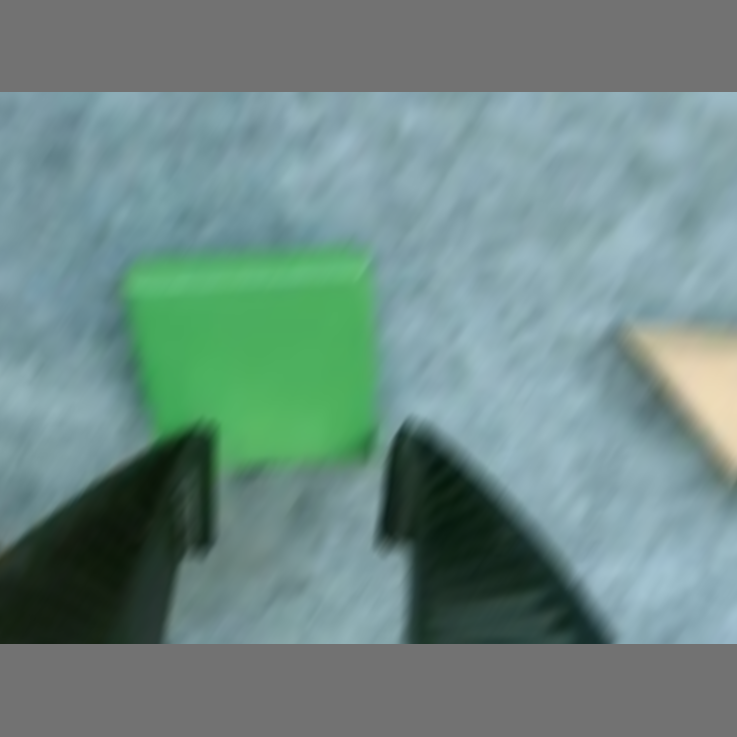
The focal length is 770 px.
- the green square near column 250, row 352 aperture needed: 1.4 inches
